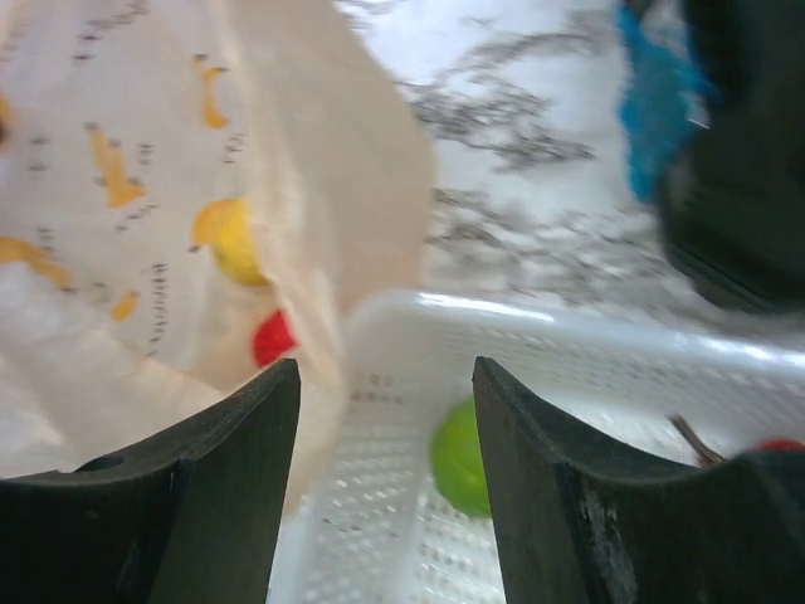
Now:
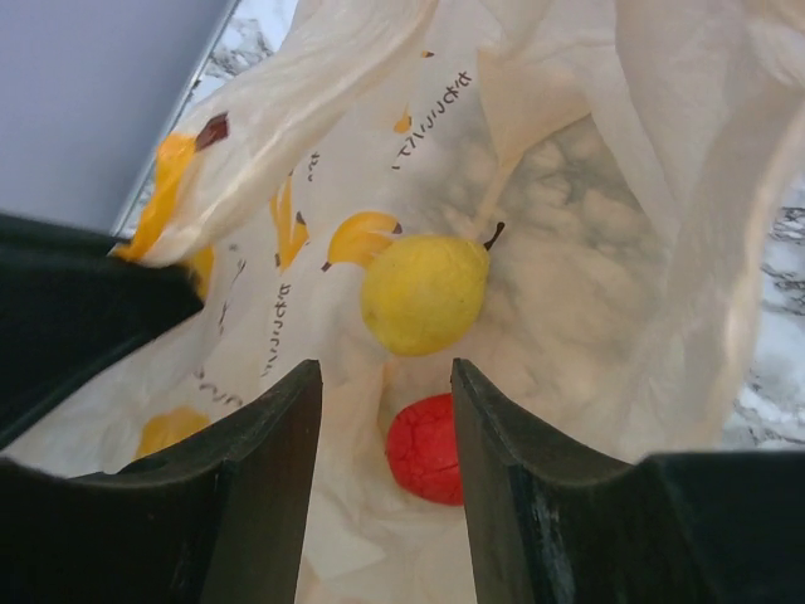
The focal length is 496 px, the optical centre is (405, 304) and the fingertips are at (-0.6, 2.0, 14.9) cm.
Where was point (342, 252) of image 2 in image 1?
[204, 235]
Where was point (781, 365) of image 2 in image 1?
[518, 205]
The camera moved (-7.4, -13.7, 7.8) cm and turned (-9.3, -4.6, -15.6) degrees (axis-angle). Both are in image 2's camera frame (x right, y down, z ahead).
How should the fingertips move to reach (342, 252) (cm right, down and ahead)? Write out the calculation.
Same point in image 1: (204, 235)
Lens distortion: small
Corrected for the turn = (204, 235) rotated by (9.3, 4.6, 15.6) degrees = (278, 106)
Shift in y = 106 - 252 = -146 px
Pixels from centre = 106 - 304 = -198 px
Depth = (focal length × move down - pixels from centre × move ahead) / shift = (496 × (-13.7) - (-198) × 7.8) / (-146) = (-6795.2 - (-1544.4)) / (-146) = -5250.8 / (-146) = 36.0 cm
Right of the camera = (x - centre x) × depth / focal length = (342 - 405) × 36.0 / 496 = -4.6 cm
Down from the camera = (y - centre y) × depth / focal length = (252 - 304) × 36.0 / 496 = -3.8 cm
Offset = (right, down, depth) - fingertips = (-4.6, -3.8, 36.0) - (-0.6, 2.0, 14.9) = (-4.0, -5.8, 21.1) cm
Would the fingertips close on that exact spot? no
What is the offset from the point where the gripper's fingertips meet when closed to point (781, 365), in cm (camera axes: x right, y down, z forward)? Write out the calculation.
Same point in image 1: (518, 205)
Lens distortion: small
Corrected for the turn = (518, 205) rotated by (9.3, 4.6, 15.6) degrees = (602, 158)
Shift in y = 158 - 365 = -207 px
Pixels from centre = 158 - 304 = -146 px
Depth = (focal length × move down - pixels from centre × move ahead) / shift = (496 × (-13.7) - (-146) × 7.8) / (-207) = (-6795.2 - (-1138.8)) / (-207) = -5656.4 / (-207) = 27.3 cm
Right of the camera ≈ 21.0 cm
Down from the camera ≈ 3.4 cm
Offset = (right, down, depth) - fingertips = (21.0, 3.4, 27.3) - (-0.6, 2.0, 14.9) = (21.6, 1.4, 12.4) cm
Would the fingertips close on that exact spot? no
